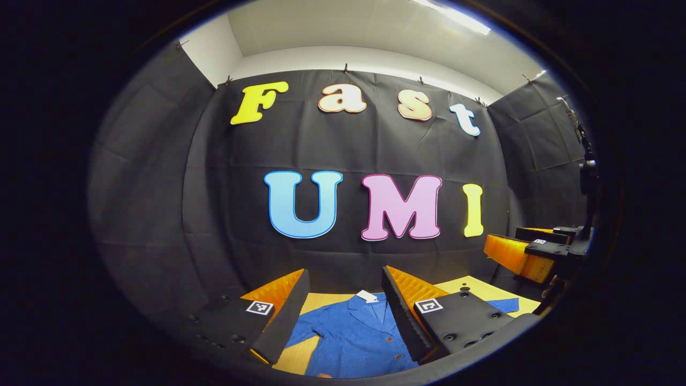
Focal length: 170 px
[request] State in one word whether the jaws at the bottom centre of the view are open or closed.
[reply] Open
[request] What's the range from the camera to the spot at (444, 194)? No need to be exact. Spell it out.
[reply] seventy-seven centimetres
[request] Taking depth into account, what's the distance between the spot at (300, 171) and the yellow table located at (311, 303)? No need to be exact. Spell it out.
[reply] sixty-nine centimetres
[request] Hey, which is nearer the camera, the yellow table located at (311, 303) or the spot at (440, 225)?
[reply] the yellow table located at (311, 303)
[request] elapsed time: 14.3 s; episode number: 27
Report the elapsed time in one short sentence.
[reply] The elapsed time is 14.3 s.
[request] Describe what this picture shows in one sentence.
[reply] A fisheye view from a gripper shows its two open jaws above a blue garment on a yellowish table, with colourful letters spelling "Fast UMI" on a dark backdrop and another gripper at the right.
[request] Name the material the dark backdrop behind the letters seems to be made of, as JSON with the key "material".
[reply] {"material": "fabric"}
